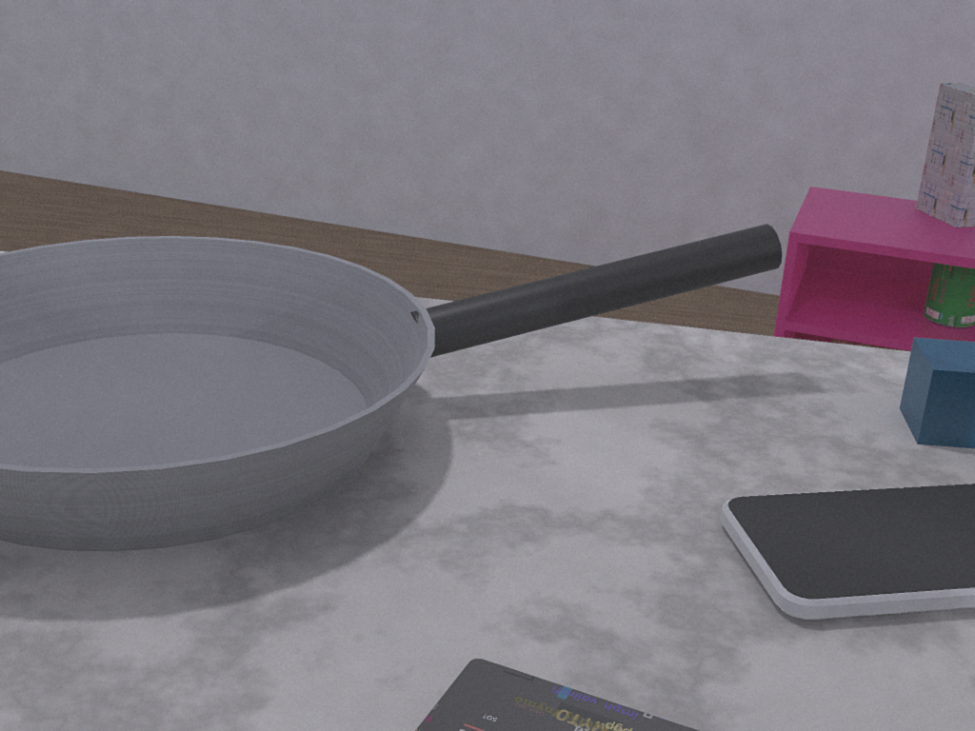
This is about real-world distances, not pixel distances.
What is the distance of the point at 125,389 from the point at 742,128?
2941 mm

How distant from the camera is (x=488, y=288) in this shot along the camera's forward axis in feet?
11.051

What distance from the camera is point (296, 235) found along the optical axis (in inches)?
145.83

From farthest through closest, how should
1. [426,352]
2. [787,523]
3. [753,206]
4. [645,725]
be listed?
[753,206] > [426,352] > [787,523] > [645,725]

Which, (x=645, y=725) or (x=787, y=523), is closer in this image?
(x=645, y=725)

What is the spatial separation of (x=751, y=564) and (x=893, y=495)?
7.8 cm

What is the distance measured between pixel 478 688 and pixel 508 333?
0.666 ft

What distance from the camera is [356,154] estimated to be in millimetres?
3708

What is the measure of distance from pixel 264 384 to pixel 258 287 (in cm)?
6.7

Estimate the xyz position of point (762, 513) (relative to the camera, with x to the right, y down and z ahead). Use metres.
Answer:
(0.103, 0.055, 0.465)

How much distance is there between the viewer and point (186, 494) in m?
0.418

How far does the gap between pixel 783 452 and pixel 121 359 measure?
30.3 cm

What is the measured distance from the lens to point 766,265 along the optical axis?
1.872ft

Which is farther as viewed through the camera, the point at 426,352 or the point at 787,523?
the point at 426,352

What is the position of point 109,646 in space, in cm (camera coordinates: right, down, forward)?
(-11.8, 8.8, 38.9)

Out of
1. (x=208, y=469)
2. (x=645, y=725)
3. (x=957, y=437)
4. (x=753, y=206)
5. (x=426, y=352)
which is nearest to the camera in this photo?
(x=645, y=725)

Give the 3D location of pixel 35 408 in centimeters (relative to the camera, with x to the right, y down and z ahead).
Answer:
(-19.2, 1.8, 52.6)

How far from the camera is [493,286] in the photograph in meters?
3.390

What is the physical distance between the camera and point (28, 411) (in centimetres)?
52.4

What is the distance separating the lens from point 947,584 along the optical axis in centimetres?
42.6

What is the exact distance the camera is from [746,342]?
0.642 m

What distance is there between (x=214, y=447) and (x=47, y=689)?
0.489ft
